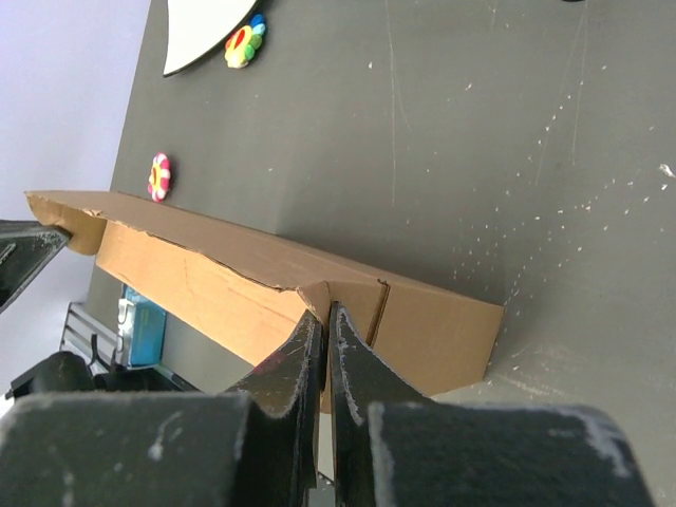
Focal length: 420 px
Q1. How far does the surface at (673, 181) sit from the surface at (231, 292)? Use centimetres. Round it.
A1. About 28 centimetres apart.

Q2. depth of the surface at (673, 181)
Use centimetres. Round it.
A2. Depth: 26 centimetres.

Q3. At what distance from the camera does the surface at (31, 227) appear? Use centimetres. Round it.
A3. It's about 30 centimetres away.

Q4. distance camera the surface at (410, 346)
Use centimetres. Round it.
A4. The surface at (410, 346) sits about 21 centimetres away.

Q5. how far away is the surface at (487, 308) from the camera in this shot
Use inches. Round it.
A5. It's about 11 inches away.

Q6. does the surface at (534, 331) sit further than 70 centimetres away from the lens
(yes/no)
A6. no

